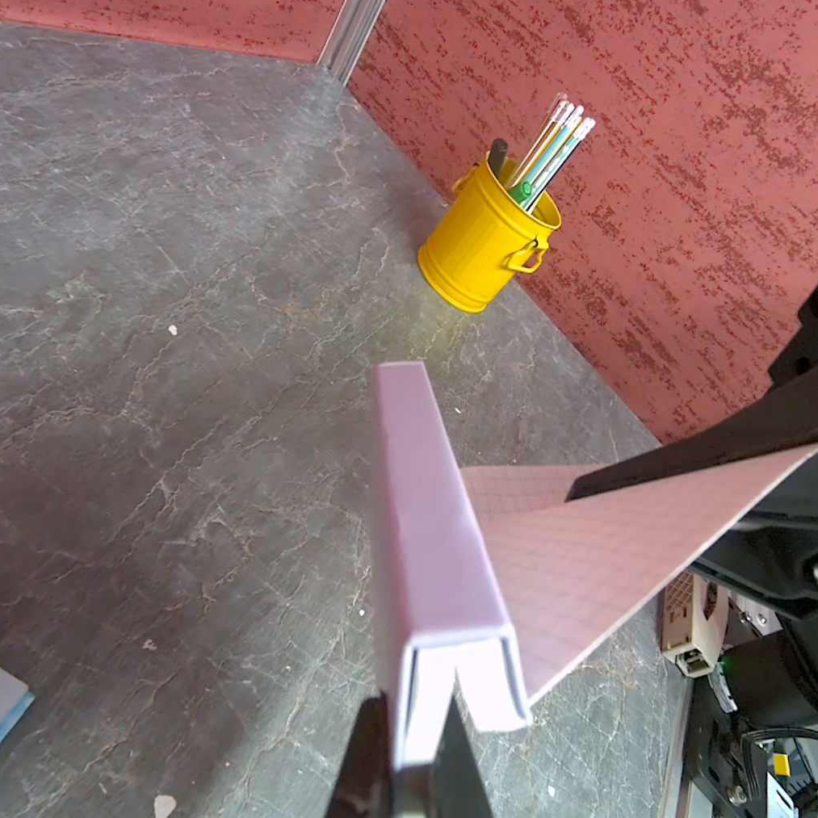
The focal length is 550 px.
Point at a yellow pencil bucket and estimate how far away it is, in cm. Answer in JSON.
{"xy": [488, 241], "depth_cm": 51.3}
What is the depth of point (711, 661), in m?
0.428
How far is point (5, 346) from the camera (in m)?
0.281
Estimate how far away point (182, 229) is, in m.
0.402
